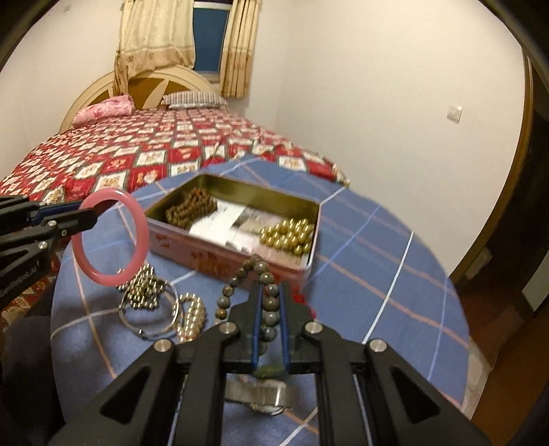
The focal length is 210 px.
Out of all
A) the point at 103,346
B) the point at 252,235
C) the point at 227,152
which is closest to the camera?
the point at 103,346

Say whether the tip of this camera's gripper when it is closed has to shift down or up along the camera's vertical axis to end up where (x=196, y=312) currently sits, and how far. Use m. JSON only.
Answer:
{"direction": "down", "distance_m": 0.035}

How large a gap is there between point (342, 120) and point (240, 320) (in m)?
1.838

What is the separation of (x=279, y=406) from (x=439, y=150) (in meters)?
1.396

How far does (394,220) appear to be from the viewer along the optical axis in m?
0.385

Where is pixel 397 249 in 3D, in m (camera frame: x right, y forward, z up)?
(0.221, 0.310, -0.027)

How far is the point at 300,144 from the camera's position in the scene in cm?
207.4

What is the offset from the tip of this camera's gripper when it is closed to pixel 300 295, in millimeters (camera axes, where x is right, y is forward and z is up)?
(32, 77, -26)

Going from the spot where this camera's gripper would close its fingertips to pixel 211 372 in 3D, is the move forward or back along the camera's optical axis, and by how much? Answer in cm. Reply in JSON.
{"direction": "back", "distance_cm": 7.9}

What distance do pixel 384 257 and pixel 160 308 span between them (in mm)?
314

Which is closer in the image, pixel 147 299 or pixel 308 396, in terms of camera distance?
pixel 308 396

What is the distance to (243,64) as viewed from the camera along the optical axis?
1733 mm

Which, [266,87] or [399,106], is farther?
[266,87]

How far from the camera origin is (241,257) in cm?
19.6

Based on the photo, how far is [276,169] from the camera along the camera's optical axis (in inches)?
17.93

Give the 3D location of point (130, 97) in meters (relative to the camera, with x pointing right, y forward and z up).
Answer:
(-1.360, 1.410, 1.348)

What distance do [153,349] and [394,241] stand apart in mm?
380

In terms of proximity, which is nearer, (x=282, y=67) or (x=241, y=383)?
(x=241, y=383)

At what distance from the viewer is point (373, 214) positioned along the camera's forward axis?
1.283ft

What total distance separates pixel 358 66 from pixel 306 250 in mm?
1750

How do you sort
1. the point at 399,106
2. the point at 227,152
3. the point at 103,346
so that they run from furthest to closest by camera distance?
the point at 399,106
the point at 227,152
the point at 103,346

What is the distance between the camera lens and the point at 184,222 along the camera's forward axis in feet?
0.878

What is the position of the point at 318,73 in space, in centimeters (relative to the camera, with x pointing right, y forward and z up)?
(48.7, 155.5, 154.7)

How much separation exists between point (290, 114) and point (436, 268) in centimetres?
230.0

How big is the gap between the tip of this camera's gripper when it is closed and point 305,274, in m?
0.071

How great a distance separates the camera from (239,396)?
0.388 ft

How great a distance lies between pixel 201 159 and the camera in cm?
48.2
